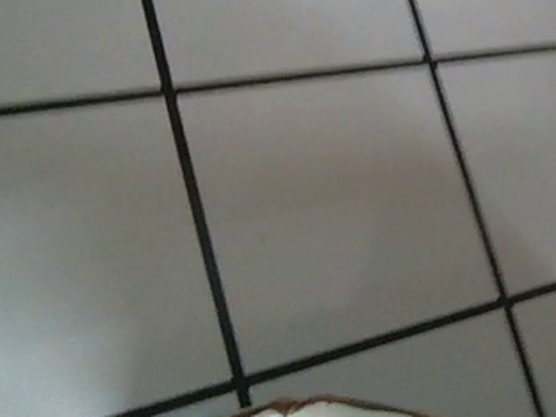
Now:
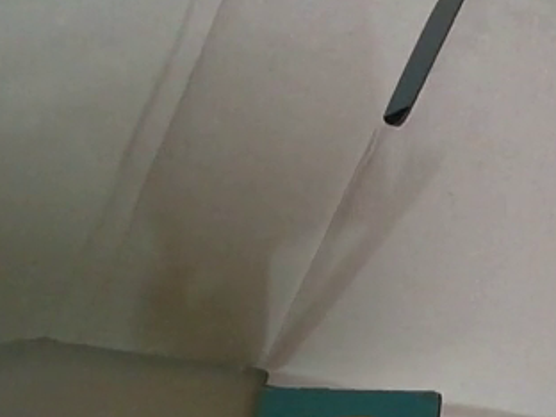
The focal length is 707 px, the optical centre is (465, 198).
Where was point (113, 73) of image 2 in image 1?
[115, 330]
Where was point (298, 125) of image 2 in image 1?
[218, 365]
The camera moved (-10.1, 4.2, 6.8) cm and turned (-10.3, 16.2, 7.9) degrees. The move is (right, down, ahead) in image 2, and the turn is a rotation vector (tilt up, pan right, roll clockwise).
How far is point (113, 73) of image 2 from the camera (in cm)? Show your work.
In image 1: (115, 330)
Lens distortion: small
Corrected for the turn = (115, 330) rotated by (10.3, -16.2, -7.9) degrees = (-150, 285)
Shift in x = -150 - 113 = -263 px
Pixels from centre = -150 - 465 = -615 px
Depth = (focal length × move right - pixels from centre × move ahead) / shift = (707 × (-10.1) - (-615) × 6.8) / (-263) = (-7140.7 - (-4182)) / (-263) = -2958.7 / (-263) = 11.2 cm
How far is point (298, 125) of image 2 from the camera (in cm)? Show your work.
In image 1: (218, 365)
Lens distortion: small
Corrected for the turn = (218, 365) rotated by (10.3, -16.2, -7.9) degrees = (-3, 300)
Shift in x = -3 - 298 = -301 px
Pixels from centre = -3 - 465 = -468 px
Depth = (focal length × move right - pixels from centre × move ahead) / shift = (707 × (-10.1) - (-468) × 6.8) / (-301) = (-7140.7 - (-3182.4)) / (-301) = -3958.3 / (-301) = 13.2 cm
